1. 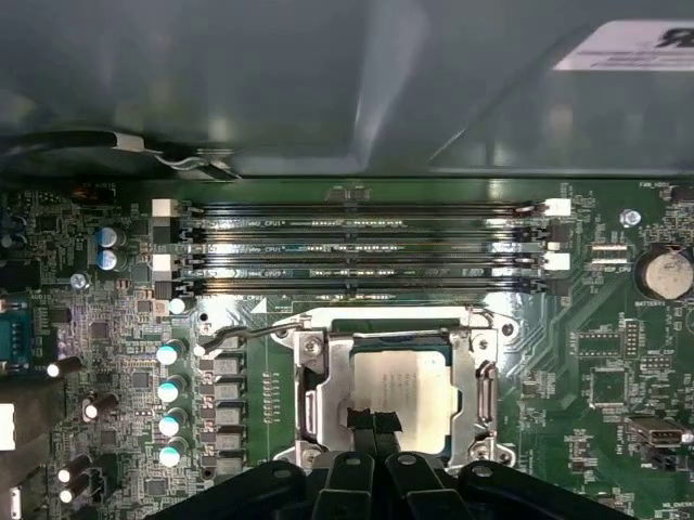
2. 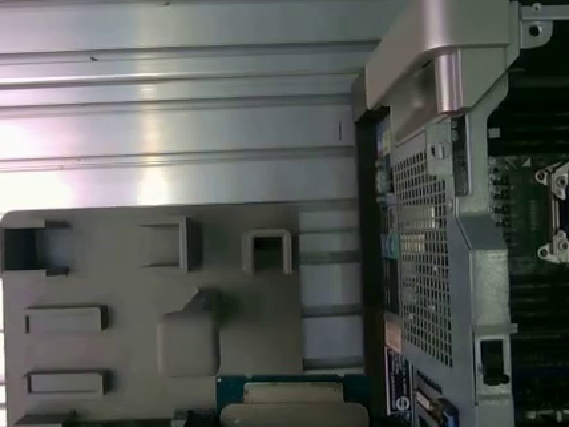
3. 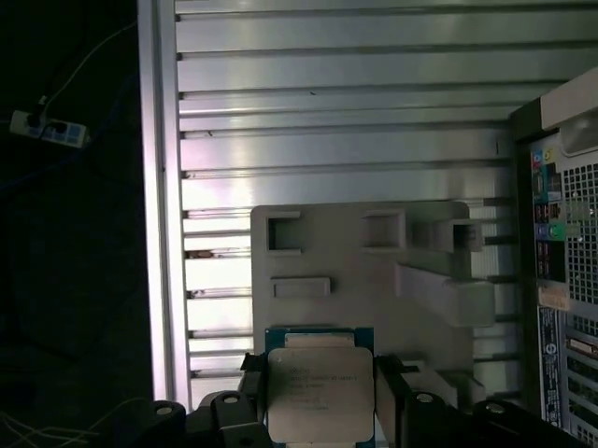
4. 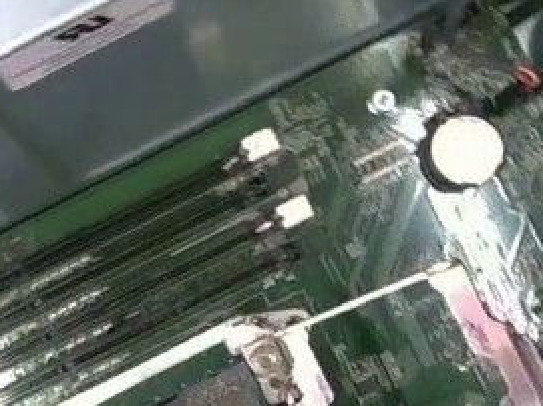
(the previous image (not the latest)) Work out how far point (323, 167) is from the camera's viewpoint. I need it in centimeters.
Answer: 37.1 cm
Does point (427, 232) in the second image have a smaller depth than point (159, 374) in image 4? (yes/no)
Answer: No
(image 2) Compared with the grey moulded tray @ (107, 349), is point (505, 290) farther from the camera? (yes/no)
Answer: No
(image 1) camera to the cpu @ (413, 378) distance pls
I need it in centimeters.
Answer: 17.3 cm
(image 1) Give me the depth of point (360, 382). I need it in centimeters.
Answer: 17.3 cm
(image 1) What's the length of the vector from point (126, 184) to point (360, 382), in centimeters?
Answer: 12.6 cm
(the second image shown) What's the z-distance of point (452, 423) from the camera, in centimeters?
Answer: 24.7 cm
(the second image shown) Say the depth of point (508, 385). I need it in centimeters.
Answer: 22.9 cm
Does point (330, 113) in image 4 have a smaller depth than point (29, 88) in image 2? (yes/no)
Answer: Yes
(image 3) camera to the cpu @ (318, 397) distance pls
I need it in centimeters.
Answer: 14.3 cm
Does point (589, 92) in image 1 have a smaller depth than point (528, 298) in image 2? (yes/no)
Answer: Yes
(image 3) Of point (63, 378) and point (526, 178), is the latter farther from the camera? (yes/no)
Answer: No
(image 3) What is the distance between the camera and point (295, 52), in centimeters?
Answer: 37.2 cm
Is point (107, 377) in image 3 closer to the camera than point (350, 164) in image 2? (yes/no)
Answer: No
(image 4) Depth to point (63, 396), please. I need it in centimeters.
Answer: 22.6 cm
